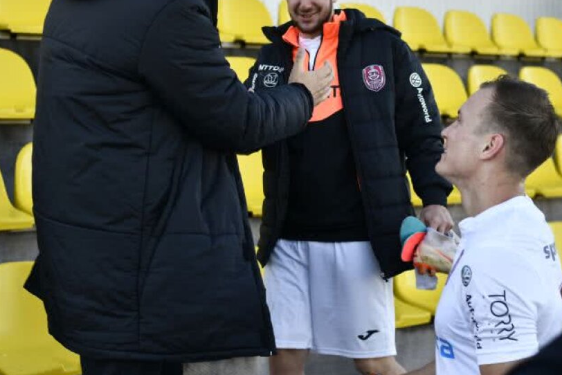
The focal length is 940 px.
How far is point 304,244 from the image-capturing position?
9.06 feet

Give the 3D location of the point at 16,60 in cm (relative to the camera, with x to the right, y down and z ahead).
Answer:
(-116, -56, 420)

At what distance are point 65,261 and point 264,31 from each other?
1.22m

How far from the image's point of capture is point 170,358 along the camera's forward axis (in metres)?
1.89

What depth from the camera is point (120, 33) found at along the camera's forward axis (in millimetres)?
1851

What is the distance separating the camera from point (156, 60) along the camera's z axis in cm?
184

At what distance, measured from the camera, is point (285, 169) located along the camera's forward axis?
8.90 ft

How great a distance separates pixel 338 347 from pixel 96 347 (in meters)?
1.06

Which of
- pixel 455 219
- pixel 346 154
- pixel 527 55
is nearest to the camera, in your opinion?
pixel 346 154

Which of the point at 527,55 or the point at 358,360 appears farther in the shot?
the point at 527,55

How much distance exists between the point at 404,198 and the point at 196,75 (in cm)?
104

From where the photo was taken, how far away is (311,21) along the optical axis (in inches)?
111

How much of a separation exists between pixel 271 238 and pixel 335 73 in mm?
519

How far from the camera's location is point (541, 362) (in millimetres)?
715

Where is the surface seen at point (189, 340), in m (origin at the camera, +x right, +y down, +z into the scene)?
(-0.18, 0.31, 1.90)

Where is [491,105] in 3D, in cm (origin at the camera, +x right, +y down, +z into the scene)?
(39, -15, 173)

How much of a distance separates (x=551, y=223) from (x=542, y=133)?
325 centimetres

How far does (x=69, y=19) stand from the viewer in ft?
6.30

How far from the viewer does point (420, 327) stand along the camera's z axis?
12.4ft

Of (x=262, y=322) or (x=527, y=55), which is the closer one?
(x=262, y=322)

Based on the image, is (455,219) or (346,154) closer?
(346,154)

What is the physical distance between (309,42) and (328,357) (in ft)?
4.30

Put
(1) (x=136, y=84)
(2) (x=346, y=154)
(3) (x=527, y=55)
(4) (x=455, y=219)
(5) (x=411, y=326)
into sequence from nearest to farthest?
(1) (x=136, y=84)
(2) (x=346, y=154)
(5) (x=411, y=326)
(4) (x=455, y=219)
(3) (x=527, y=55)
